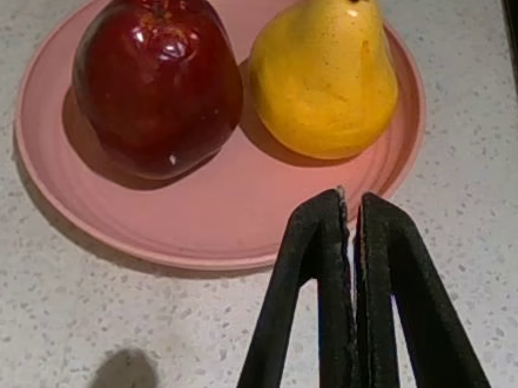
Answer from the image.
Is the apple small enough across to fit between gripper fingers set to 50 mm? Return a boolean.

false

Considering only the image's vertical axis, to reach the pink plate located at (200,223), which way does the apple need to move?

down

